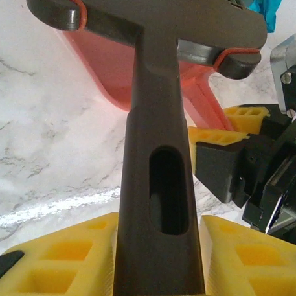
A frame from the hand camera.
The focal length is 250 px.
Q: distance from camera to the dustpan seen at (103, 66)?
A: about 20.3cm
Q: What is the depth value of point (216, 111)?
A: about 21.4cm
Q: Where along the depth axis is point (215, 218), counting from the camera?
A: about 8.7cm
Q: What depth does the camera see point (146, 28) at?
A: about 11.4cm
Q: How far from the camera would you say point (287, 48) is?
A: about 13.5cm
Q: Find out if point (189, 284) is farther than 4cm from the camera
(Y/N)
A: Y
